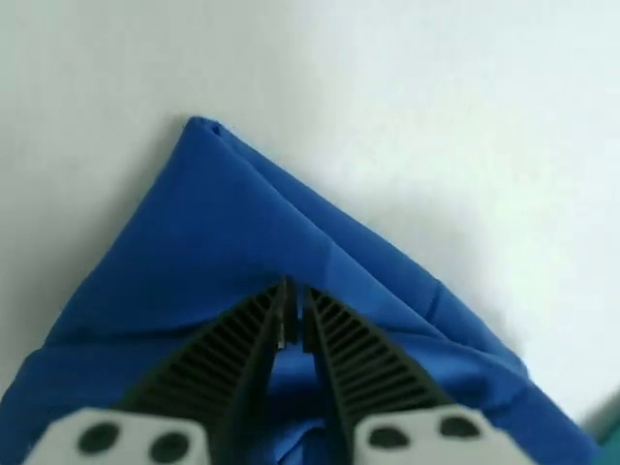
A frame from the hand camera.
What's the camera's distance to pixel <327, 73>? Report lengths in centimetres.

It's about 14.5 centimetres away.

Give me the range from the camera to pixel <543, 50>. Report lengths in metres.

0.146 metres.

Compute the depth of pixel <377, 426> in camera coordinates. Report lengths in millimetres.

That's 75 millimetres.

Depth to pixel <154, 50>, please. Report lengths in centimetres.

It's about 14.2 centimetres away.

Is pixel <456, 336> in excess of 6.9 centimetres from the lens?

Yes.

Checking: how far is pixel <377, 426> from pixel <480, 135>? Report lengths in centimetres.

Approximately 11.2 centimetres.

